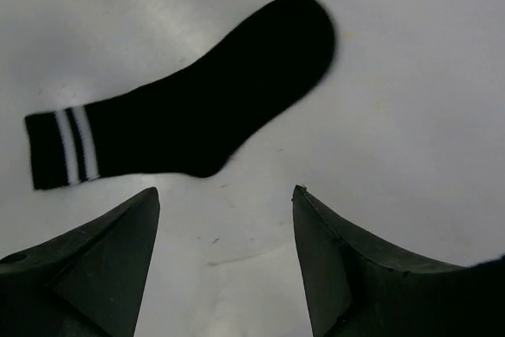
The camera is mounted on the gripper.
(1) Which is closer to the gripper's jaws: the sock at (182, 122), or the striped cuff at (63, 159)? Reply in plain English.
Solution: The jaws are nearer to one of the sock at (182, 122) and the striped cuff at (63, 159), namely the sock.
